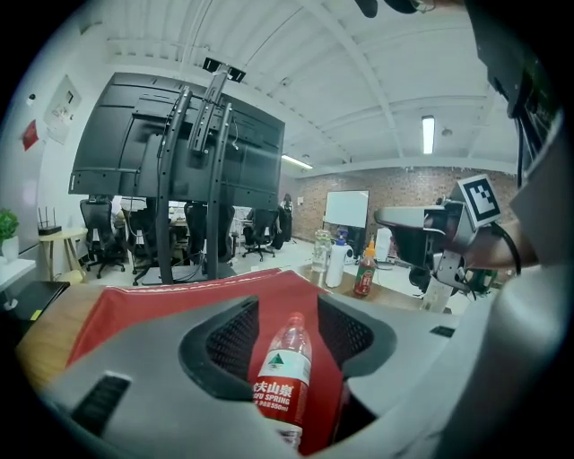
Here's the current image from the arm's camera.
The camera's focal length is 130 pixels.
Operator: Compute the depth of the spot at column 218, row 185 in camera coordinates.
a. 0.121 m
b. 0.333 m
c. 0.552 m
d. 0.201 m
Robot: c
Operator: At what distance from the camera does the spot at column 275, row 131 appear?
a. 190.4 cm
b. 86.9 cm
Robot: b
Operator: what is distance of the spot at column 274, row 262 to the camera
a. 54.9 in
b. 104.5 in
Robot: b
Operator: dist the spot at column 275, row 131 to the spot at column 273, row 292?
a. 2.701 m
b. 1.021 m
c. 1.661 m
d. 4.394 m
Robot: b
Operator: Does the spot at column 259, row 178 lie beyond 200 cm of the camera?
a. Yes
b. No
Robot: b
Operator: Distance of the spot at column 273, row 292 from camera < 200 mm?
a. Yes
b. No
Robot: b
